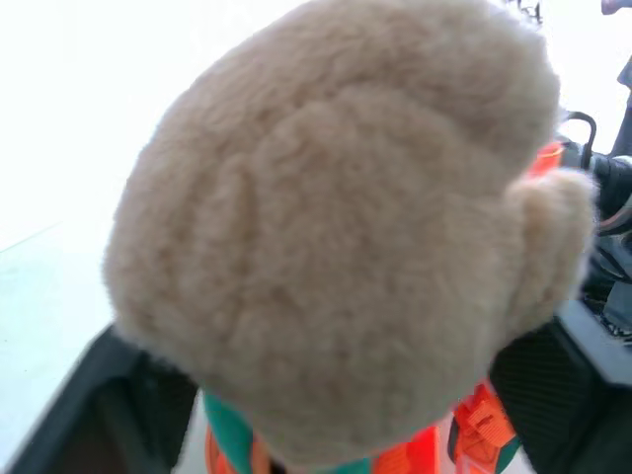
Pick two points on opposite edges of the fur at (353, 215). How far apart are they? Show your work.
Real size ≈ 7.0 cm
Opposite edges: (186, 369), (542, 44)
Size in pixels = sqrt((542 - 186)^2 + (369 - 44)^2) = 482 px
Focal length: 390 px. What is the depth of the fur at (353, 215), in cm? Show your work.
Distance from the camera = focal length * real size / size in pixels = 390 * 7.0 / 482 = 5.7 cm
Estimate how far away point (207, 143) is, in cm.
5.5
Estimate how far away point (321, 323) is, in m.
0.054
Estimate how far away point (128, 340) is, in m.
0.062
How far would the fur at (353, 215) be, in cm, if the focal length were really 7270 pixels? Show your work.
Distance from the camera = focal length * real size / size in pixels = 7270 * 7.0 / 482 = 105.6 cm
